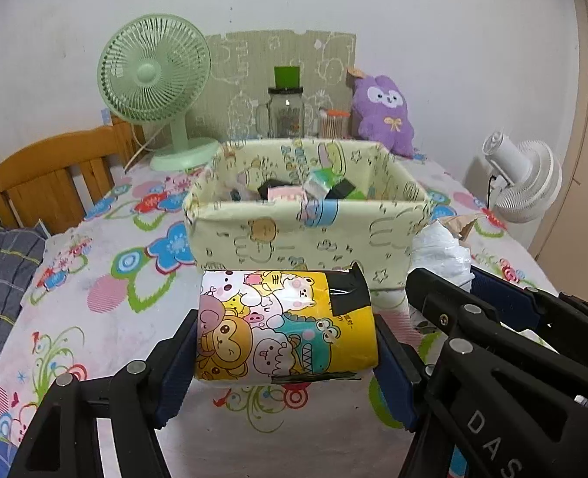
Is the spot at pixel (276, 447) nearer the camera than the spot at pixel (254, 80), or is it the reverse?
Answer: The spot at pixel (276, 447) is closer to the camera.
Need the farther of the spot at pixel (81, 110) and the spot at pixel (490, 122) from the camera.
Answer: That's the spot at pixel (490, 122).
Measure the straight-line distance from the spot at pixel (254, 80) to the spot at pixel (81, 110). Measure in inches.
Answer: They're about 19.4 inches apart.
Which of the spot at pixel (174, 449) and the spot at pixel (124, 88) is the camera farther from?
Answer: Looks like the spot at pixel (124, 88).
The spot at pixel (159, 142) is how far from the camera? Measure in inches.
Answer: Approximately 23.6 inches.
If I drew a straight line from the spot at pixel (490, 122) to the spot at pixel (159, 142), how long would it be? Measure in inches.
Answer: Around 39.8 inches, point to point.
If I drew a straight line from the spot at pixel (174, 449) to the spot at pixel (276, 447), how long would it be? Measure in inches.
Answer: Roughly 2.7 inches in a straight line.
